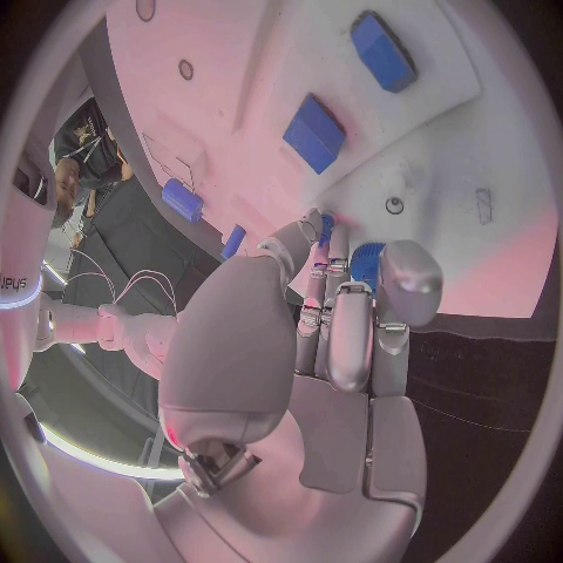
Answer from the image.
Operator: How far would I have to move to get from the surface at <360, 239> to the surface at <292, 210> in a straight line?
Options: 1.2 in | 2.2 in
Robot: 2.2 in
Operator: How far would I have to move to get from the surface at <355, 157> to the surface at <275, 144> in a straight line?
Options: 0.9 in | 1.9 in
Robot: 1.9 in
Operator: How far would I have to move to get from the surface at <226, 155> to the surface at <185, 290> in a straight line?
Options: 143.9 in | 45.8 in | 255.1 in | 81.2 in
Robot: 45.8 in
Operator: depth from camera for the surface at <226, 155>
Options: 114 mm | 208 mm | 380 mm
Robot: 114 mm
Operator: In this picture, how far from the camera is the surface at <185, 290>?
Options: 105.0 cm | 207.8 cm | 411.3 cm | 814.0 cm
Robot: 105.0 cm
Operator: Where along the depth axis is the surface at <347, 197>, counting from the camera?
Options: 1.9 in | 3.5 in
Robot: 3.5 in
